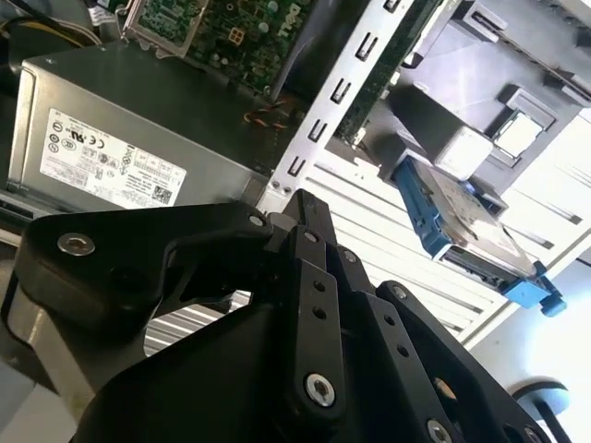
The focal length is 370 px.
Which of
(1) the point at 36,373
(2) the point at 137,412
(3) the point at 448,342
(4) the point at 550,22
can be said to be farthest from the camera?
(4) the point at 550,22

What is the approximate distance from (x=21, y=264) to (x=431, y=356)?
96mm

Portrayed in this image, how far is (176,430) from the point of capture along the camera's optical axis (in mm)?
53

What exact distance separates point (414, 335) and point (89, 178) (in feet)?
0.663

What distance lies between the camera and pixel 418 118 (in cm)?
28.2

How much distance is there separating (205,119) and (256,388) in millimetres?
205

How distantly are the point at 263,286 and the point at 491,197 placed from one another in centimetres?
31.1

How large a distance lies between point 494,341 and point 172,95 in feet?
6.055

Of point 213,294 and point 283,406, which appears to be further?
point 213,294

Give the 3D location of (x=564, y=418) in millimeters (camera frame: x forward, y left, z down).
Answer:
(1986, -1481, 1085)

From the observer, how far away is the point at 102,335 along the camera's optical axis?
0.220ft

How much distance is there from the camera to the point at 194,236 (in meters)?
0.090

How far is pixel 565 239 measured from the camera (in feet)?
1.383

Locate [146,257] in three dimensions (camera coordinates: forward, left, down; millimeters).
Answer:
(77, 32, 8)

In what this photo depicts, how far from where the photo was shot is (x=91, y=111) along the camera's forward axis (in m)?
0.195

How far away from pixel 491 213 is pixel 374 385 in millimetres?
315

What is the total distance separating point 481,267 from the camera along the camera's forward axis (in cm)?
25.1

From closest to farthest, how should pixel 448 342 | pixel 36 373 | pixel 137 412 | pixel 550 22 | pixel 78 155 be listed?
1. pixel 137 412
2. pixel 36 373
3. pixel 448 342
4. pixel 78 155
5. pixel 550 22

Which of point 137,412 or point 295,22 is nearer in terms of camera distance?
point 137,412

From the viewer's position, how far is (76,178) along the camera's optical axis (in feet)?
0.709

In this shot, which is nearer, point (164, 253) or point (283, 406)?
point (283, 406)

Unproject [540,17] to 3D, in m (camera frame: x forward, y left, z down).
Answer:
(0.294, -0.200, -0.165)

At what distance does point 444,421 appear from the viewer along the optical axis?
0.216 feet
